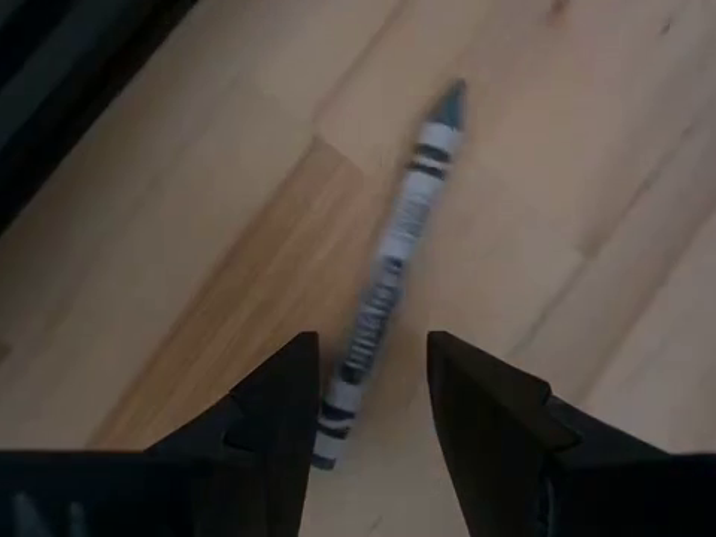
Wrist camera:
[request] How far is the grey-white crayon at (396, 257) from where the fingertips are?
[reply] 1 inch
